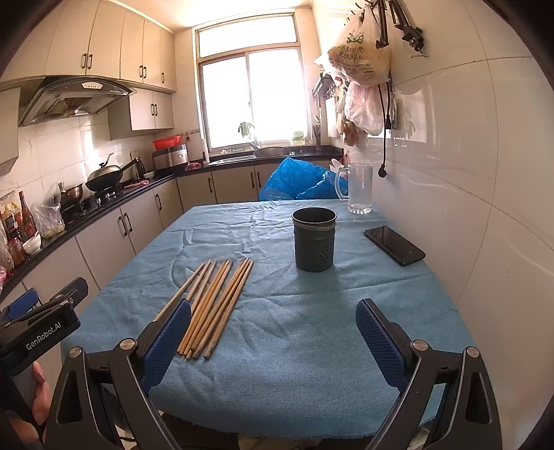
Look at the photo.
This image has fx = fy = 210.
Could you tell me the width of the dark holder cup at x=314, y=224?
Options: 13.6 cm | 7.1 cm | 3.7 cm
7.1 cm
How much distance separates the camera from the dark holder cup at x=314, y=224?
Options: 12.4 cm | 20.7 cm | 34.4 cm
34.4 cm
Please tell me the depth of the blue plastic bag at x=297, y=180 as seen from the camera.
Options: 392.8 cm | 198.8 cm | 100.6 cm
100.6 cm
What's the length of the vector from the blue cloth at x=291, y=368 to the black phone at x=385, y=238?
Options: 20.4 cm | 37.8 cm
37.8 cm
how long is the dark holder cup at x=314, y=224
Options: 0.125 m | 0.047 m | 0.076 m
0.125 m
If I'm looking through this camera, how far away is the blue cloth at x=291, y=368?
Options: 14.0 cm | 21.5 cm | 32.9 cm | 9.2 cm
21.5 cm
